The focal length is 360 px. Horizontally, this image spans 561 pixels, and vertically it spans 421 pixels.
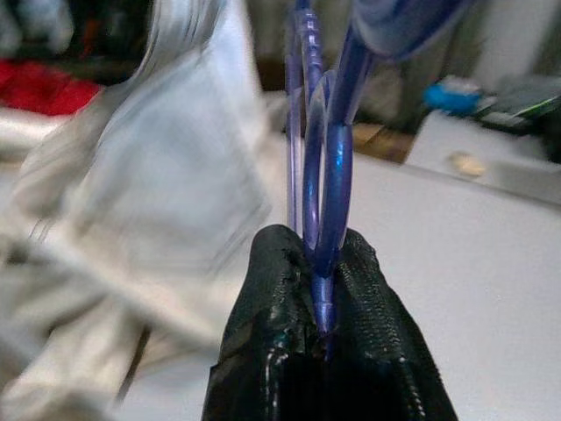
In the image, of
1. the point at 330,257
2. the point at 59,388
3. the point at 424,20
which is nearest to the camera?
the point at 424,20

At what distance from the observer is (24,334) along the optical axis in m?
0.306

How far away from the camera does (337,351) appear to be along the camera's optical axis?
6.2cm

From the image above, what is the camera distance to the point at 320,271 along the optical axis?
0.074 meters

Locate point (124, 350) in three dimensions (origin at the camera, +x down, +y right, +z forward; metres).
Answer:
(0.121, -0.134, 0.302)

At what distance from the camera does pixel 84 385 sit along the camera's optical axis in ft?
0.919

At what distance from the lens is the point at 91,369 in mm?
289

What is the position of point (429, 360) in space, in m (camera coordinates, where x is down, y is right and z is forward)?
(0.026, 0.026, 0.060)

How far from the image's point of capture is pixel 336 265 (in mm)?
74

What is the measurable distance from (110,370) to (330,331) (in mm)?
293

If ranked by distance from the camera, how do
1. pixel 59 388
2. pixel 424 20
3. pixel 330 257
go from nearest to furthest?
pixel 424 20 < pixel 330 257 < pixel 59 388

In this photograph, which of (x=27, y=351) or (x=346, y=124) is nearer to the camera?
(x=346, y=124)

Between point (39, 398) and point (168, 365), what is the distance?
93mm

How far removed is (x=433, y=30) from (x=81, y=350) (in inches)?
13.54

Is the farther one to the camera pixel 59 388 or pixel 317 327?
pixel 59 388

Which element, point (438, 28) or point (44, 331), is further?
point (44, 331)

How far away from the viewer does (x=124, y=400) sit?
275 mm

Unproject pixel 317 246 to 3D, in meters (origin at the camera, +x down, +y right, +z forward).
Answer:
(0.008, 0.008, 0.074)

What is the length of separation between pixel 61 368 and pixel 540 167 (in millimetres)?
1109

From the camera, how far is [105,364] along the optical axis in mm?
294

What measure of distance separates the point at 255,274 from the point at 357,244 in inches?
0.94

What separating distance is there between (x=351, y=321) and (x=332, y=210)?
21mm

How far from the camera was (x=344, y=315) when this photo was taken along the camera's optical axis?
0.064 metres
